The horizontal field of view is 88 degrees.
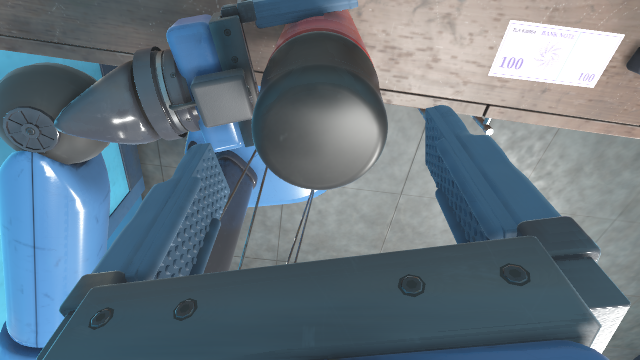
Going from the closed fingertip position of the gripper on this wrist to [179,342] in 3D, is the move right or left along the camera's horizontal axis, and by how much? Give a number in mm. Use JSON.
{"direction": "left", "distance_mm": 25}

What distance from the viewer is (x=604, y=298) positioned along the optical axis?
0.203ft

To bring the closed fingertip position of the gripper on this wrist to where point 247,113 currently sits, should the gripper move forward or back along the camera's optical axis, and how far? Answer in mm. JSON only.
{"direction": "forward", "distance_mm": 80}

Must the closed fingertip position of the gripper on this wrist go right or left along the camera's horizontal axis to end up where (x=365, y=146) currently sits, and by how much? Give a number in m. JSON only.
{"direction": "right", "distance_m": 0.023}

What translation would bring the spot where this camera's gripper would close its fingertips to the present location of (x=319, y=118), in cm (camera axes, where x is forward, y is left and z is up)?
(0.3, 0.0, 1.6)

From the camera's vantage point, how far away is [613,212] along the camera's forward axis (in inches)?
65.05

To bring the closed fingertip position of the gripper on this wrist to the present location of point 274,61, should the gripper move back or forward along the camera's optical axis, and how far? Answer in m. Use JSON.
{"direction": "forward", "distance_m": 0.032}

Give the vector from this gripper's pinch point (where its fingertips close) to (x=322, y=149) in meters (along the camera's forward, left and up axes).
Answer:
(0.012, -0.001, 0.002)

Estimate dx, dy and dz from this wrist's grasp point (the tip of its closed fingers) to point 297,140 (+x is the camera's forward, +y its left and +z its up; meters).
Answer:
(0.010, 0.011, 0.007)

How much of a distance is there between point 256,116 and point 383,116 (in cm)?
6.1

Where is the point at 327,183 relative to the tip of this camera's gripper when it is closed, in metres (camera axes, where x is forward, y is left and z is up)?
(0.024, -0.004, -0.015)

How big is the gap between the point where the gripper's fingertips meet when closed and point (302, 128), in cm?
1.6

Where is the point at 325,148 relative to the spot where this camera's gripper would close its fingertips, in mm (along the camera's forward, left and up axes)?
(12, -3, 3)

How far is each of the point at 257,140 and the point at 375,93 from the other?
61mm

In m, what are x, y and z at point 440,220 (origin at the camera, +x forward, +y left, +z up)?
(1.689, -0.614, -0.206)

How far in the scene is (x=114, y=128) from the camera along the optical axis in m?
0.229

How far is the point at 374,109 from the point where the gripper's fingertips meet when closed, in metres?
0.032

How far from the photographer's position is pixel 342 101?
0.151m

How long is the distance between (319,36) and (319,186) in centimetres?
8.5

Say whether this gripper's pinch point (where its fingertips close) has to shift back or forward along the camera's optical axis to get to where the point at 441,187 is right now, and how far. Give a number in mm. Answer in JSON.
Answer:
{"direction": "back", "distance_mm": 22}
